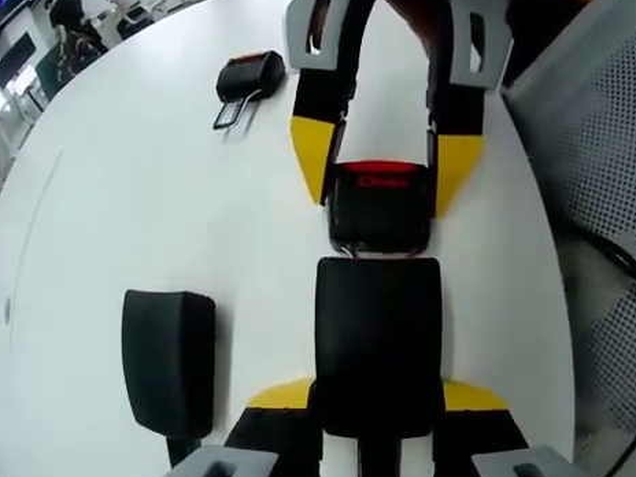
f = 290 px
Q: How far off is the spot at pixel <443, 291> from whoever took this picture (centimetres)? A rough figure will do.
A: About 13 centimetres
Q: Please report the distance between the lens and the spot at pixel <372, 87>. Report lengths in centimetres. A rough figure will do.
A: About 20 centimetres
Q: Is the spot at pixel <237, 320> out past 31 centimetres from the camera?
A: No
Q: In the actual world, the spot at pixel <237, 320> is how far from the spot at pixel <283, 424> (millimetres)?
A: About 81 millimetres
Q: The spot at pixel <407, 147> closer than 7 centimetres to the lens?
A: No
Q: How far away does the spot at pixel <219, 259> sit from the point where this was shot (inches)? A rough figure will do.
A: About 6 inches
